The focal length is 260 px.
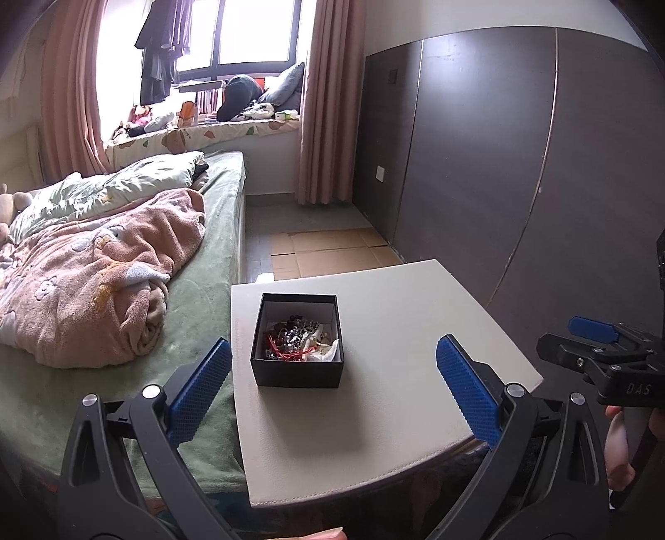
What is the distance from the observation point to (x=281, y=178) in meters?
1.799

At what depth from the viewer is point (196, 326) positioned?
1.156 ft

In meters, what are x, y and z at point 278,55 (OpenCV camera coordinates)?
(-0.557, -2.168, 1.903)

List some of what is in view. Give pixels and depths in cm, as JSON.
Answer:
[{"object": "bed", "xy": [200, 291], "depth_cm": 42.1}, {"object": "black box", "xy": [297, 339], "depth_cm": 31.4}]

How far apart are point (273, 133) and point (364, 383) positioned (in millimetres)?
1733

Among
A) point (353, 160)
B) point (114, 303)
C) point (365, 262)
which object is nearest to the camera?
point (114, 303)

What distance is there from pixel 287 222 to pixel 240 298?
51.60 inches

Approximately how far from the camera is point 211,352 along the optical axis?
0.303 feet

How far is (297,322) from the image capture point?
1.125 ft

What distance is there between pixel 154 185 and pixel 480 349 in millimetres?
995

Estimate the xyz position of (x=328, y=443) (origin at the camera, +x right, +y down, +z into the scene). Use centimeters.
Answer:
(-0.5, 19.5, 23.4)

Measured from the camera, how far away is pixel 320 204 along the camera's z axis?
6.450 ft

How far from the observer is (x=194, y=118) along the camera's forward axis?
1422mm

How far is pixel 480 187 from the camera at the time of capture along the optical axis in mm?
778

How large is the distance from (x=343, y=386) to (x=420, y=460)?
13.9 cm

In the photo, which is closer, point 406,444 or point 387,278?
point 406,444

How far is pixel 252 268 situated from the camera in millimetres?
1234

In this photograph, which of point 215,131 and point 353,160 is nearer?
point 215,131
